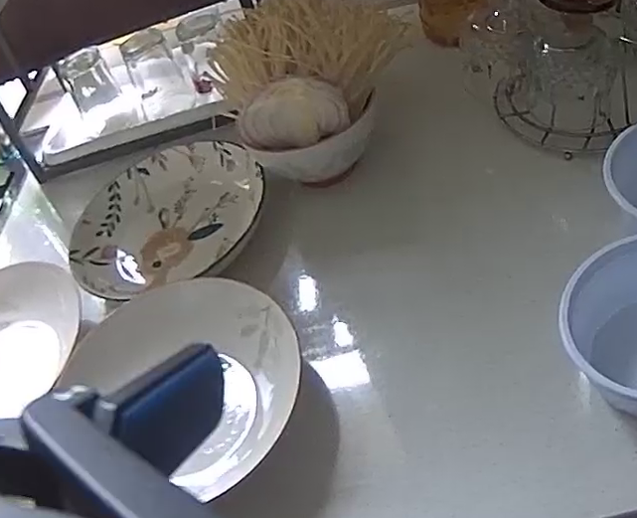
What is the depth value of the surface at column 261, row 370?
About 486 millimeters from the camera.
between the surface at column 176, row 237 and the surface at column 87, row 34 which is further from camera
My answer is the surface at column 87, row 34.
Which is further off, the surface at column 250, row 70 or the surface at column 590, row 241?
It's the surface at column 250, row 70.
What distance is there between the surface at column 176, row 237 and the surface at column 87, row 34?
About 262 millimeters.
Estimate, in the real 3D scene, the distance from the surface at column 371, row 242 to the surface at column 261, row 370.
roughly 133 millimeters
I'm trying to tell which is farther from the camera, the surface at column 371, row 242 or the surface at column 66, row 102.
The farther one is the surface at column 66, row 102.
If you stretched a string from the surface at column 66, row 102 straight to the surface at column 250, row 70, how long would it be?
They're about 331 millimeters apart.
